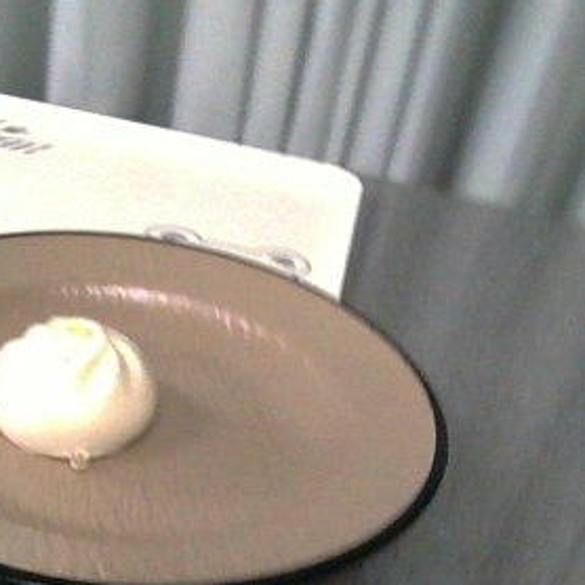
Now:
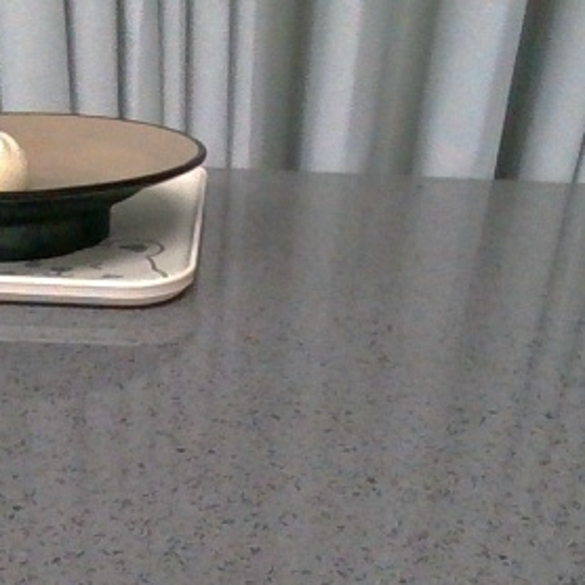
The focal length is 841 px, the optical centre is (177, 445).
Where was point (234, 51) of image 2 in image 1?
[414, 66]
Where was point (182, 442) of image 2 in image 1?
hidden
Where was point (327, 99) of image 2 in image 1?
[495, 127]
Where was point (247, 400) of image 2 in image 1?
hidden
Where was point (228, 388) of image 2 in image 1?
hidden
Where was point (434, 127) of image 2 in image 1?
out of view
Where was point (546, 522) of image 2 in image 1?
out of view
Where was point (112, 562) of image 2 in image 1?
out of view
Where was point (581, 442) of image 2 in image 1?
out of view
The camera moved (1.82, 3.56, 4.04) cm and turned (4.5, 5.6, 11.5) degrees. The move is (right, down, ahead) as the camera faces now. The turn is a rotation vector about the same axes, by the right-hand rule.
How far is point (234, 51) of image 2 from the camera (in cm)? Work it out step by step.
Same point in image 1: (414, 66)
Lens distortion: small
Without the rotation = (414, 66) rotated by (-4.5, -5.6, -11.5) degrees = (253, 119)
Shift in y = 119 - 51 = 68 px
Pixels from centre = 119 - 445 = -326 px
Depth = (focal length × move down - pixels from centre × move ahead) / shift = (841 × 3.56 - (-326) × 4.04) / 68 = (2993.96 - (-1317.04)) / 68 = 4311 / 68 = 63.4 cm
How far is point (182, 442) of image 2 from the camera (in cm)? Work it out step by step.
Same point in image 1: hidden, so can't triangulate
Depth by eye ≈ 29.6 cm
